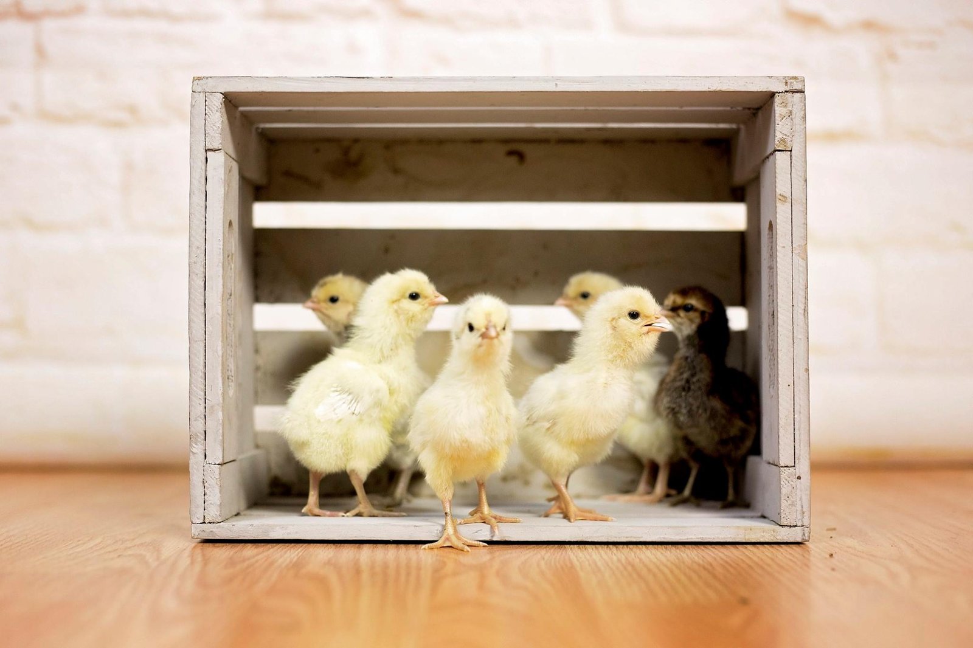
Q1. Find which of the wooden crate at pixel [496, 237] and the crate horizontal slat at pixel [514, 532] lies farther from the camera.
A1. The wooden crate

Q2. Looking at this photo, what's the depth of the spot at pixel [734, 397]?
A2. ~62.8 cm

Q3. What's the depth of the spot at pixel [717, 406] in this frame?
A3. ~62.5 cm

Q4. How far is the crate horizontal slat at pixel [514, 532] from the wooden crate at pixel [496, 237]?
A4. ~19.1 cm

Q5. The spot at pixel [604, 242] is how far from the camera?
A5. ~69.6 cm

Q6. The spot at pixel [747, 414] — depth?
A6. ~62.5 cm

